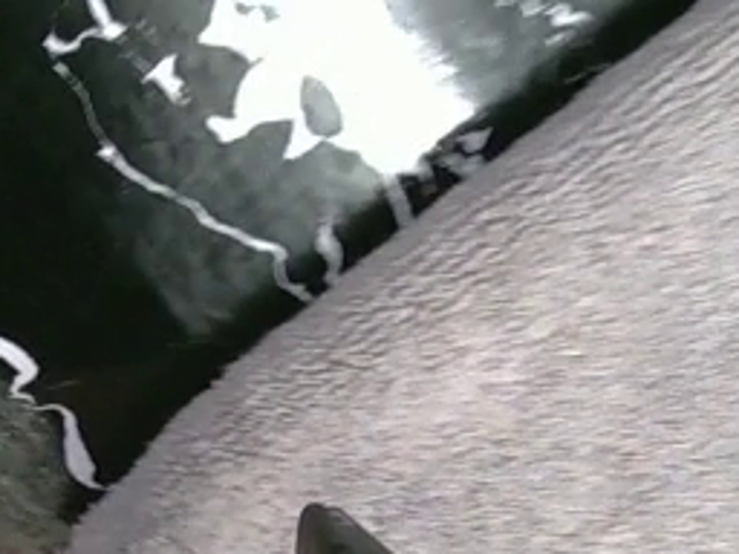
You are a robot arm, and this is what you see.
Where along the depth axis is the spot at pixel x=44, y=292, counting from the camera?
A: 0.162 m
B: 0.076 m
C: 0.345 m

A

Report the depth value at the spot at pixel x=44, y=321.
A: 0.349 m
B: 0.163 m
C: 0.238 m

B

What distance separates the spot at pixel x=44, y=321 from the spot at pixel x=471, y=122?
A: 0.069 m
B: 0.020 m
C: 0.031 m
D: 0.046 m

A

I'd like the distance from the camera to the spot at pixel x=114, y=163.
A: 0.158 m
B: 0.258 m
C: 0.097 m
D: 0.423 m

A

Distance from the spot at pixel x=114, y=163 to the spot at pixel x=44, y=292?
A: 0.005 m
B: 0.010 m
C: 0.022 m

C

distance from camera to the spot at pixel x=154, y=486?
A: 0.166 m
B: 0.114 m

A

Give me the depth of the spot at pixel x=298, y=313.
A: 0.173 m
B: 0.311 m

A

